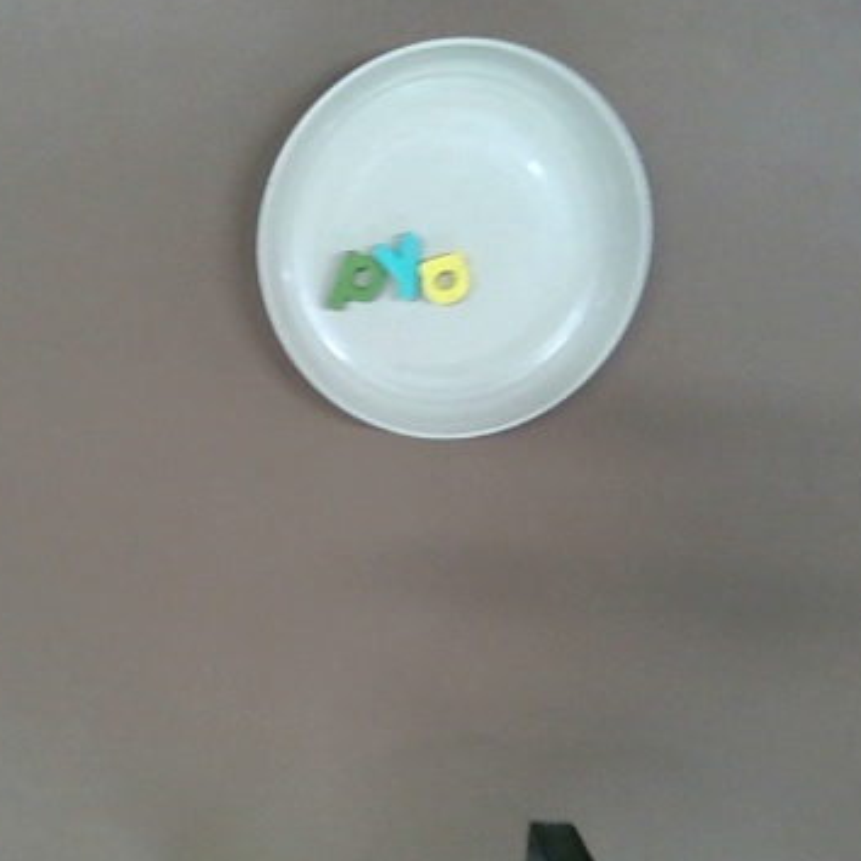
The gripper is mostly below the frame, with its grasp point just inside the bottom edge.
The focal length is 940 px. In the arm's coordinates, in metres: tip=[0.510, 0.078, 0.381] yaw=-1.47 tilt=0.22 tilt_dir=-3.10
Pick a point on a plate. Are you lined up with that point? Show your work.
Plate: at (456, 217)
Spot straight below the gripper: (301, 377)
Gap right in the image ~ 0.082 m
Gap up in the image ~ 0.085 m
Image right, in the arm's axes = (cos(yaw), sin(yaw)) = (cos(-1.47), sin(-1.47)) = (0.101, -0.995)
Image up, in the arm's axes = (-sin(yaw), cos(yaw)) = (0.995, 0.101)
Move = gap right * image right + gap up * image up = 0.082 * (0.101, -0.995) + 0.085 * (0.995, 0.101) = (0.093, -0.073) m
Goal = tip + move = (0.510, 0.078) + (0.093, -0.073) = (0.603, 0.005) m
Distance to move = sqrt(0.093**2 + (-0.073)**2) = 0.118 m
Lined up (within 0.02 m)? 0.118 >= 0.02, so no
